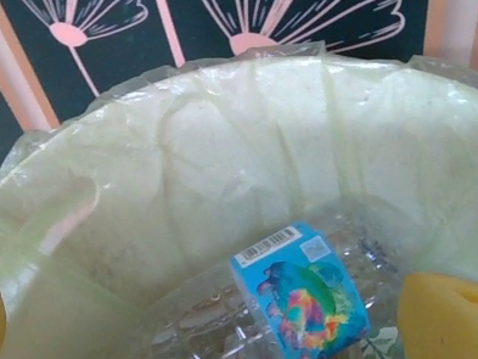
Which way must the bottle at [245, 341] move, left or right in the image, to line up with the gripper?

Left

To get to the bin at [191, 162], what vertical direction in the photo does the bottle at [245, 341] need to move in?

Up

